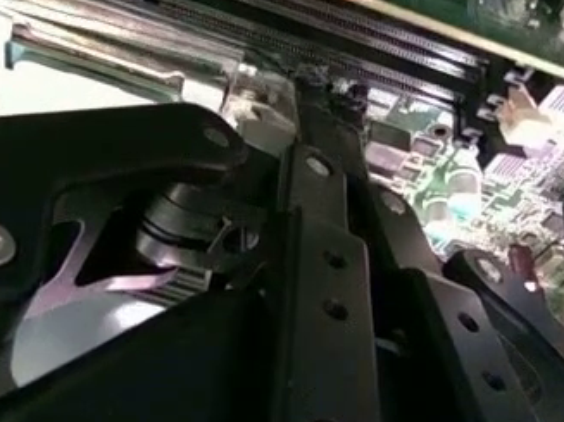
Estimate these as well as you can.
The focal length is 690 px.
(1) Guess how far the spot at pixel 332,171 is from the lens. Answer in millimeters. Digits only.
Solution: 125
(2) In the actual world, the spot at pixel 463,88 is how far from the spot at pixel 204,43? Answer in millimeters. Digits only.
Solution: 56
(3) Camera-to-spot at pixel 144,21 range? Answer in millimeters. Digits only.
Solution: 143
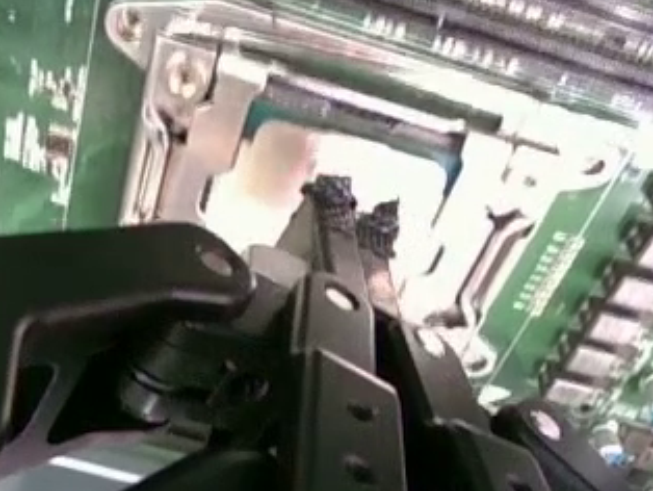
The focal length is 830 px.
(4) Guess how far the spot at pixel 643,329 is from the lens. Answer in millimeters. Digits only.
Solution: 193
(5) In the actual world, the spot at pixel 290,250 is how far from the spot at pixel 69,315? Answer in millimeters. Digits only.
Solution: 64
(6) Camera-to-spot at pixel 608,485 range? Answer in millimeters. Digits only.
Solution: 111
